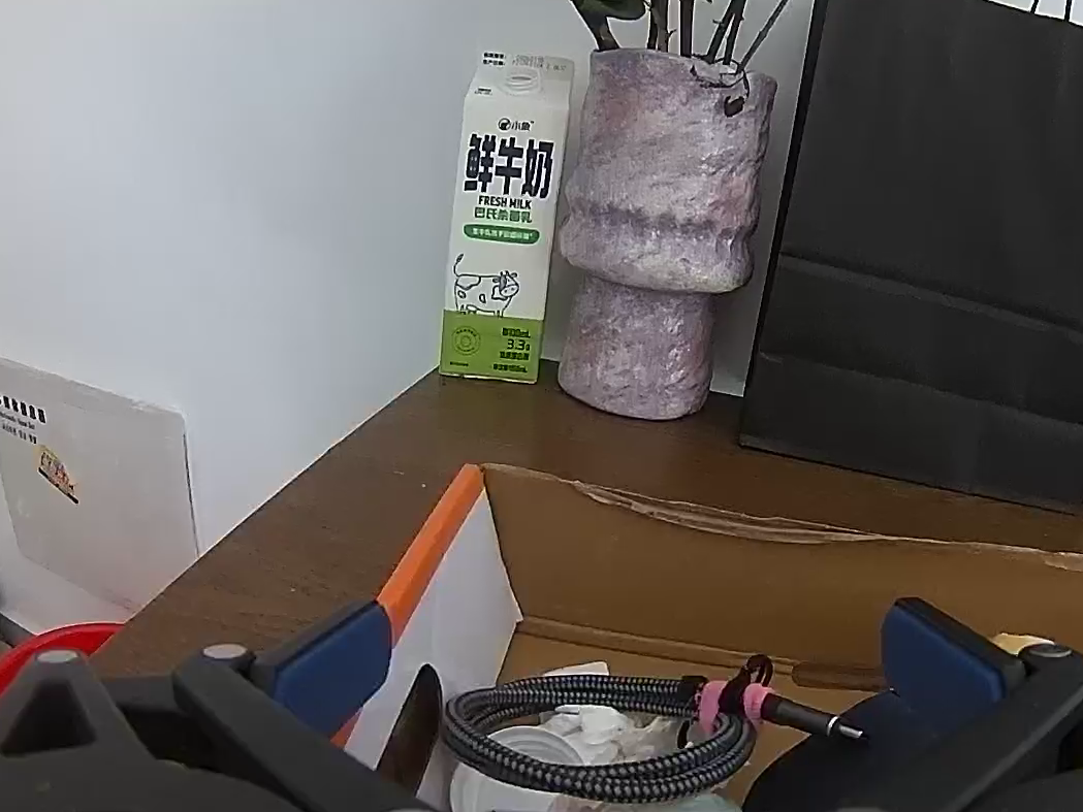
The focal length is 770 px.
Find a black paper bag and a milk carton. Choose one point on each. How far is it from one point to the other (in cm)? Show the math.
Black paper bag: pixel (985, 160), depth ≈ 43.2 cm
Milk carton: pixel (515, 122), depth ≈ 48.6 cm
Gap across the image ≈ 30.2 cm
Depth gap = 48.6 - 43.2 = 5.4 cm
Total distance = √(gap across the image² + depth gap²) = √(30.2² + 5.4²) = 30.7 cm
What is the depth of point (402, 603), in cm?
19.3
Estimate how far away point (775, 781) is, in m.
0.19
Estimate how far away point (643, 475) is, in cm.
45.5
